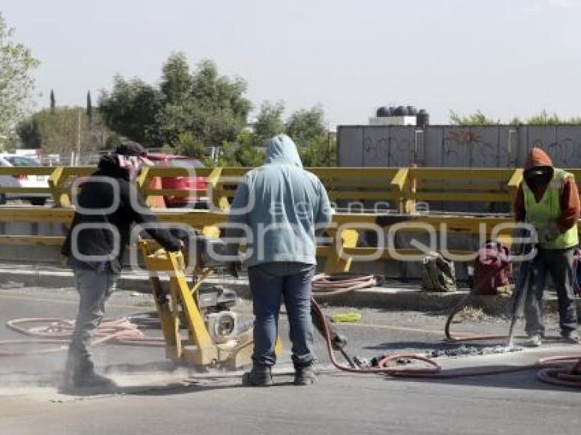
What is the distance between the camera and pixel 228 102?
53432 millimetres

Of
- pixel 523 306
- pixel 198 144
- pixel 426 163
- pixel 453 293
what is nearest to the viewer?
pixel 523 306

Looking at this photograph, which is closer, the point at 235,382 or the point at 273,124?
the point at 235,382

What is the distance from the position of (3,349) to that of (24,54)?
125 ft

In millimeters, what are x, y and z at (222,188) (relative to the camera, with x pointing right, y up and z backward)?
(-940, 400, -14905)

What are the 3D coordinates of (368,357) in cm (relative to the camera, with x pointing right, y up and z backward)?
(67, -121, -926)

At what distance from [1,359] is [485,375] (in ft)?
13.3

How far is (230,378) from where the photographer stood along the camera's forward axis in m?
8.11

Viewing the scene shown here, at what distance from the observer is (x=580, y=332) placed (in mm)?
10747

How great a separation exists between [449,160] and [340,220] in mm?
19906

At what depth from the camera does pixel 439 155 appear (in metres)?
33.1

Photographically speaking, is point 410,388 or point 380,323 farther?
point 380,323

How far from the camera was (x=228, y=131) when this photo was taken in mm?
52307

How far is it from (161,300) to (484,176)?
19.3 ft

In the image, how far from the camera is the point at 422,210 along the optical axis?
18192mm

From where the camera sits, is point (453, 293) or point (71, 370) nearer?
point (71, 370)

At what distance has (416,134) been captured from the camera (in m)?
33.0

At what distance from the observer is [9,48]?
45.4m

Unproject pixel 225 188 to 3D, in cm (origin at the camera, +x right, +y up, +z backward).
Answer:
(-91, 40, -1501)

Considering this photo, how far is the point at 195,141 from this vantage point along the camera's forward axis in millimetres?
47805

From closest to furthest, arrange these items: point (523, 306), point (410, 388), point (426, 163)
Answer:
point (410, 388) < point (523, 306) < point (426, 163)

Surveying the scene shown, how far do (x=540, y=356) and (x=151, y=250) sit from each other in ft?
11.2

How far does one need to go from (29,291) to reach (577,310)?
284 inches
